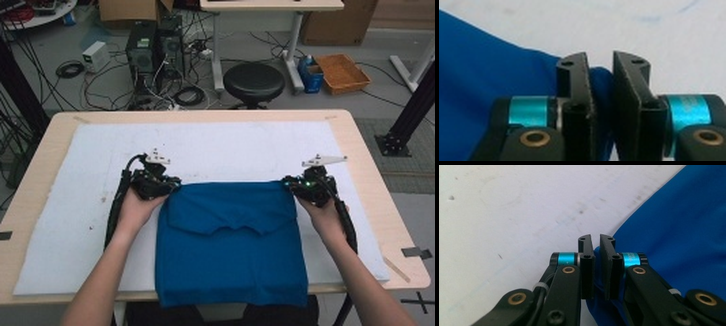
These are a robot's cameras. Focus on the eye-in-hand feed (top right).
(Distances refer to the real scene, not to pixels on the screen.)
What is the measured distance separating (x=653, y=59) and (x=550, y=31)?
54 millimetres

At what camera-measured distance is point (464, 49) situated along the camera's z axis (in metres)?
0.167

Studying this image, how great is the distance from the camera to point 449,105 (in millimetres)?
158

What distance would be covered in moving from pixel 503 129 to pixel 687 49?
0.381ft

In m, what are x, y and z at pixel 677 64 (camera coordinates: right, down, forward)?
(0.044, -0.008, 0.169)

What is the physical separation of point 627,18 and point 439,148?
0.111 metres

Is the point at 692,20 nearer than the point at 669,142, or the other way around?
the point at 669,142

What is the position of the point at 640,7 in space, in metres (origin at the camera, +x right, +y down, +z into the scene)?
(0.030, -0.039, 0.190)

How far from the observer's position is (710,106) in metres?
0.090

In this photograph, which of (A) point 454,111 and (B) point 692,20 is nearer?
(A) point 454,111

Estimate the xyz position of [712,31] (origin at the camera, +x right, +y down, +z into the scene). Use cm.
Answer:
(6.4, -2.4, 17.9)

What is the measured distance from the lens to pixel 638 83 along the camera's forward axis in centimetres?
9.6

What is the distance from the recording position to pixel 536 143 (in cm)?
7.1

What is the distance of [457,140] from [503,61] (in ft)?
0.139

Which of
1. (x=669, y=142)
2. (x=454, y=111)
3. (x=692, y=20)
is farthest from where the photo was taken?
(x=692, y=20)

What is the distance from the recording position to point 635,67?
0.108 meters

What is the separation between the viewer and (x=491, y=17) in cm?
19.1

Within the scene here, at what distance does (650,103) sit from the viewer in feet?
0.284

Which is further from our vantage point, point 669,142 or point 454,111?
point 454,111

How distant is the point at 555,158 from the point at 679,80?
110mm

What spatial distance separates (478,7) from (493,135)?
0.428 ft

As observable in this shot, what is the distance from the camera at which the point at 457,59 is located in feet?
0.538

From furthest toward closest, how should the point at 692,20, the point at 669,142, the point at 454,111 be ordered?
the point at 692,20 > the point at 454,111 > the point at 669,142
